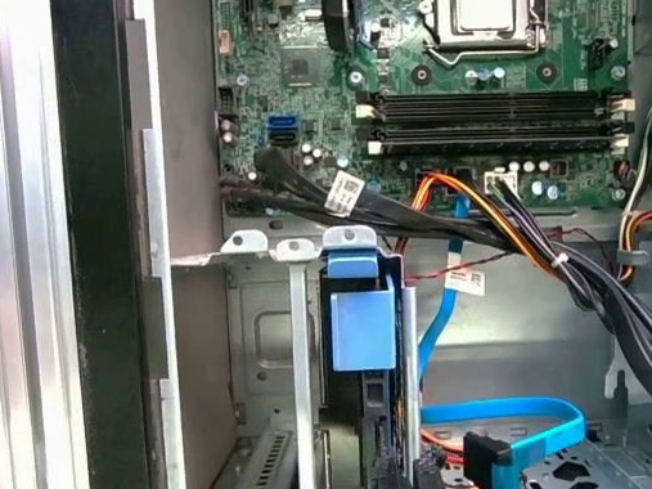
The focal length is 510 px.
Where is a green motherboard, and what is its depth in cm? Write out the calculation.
Location: (277, 66)
Edges: (217, 86), (628, 86)
Apparent size = 628 - 217 = 411 px
Actual size ~ 24.2 cm
Distance = focal length * actual size / apparent size = 510 * 24.2 / 411 = 30.0 cm
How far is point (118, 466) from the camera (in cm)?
15.3
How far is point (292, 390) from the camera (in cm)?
32.6
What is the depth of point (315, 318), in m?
0.178
